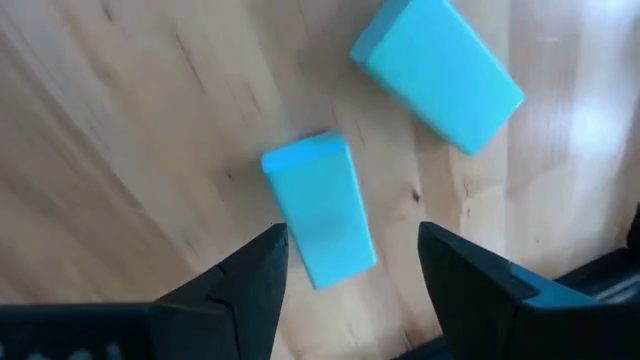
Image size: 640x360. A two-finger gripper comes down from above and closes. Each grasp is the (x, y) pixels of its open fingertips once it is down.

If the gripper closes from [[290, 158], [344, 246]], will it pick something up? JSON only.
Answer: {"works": false, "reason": "too_narrow"}

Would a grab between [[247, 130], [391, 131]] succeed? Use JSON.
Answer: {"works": false, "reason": "slips"}

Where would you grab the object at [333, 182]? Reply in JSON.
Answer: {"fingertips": [[260, 230], [379, 184]]}

